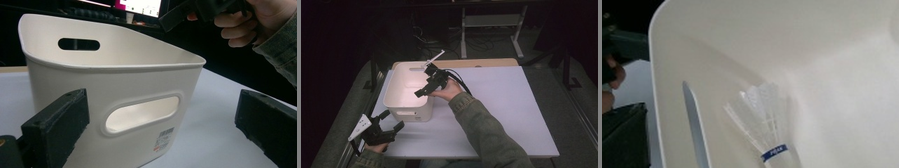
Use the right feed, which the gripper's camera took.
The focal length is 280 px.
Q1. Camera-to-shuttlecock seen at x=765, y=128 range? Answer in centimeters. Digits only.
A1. 26.2

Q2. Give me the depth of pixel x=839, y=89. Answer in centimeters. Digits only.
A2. 29.3

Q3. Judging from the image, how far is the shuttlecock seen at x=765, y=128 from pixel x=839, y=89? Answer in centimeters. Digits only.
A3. 9.4

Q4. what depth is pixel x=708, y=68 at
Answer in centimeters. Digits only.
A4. 25.8

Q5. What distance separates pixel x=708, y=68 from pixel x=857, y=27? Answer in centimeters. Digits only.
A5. 16.8

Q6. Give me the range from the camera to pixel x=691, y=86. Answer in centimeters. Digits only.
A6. 22.2

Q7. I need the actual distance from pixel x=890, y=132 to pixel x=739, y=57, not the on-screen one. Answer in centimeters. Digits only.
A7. 16.2

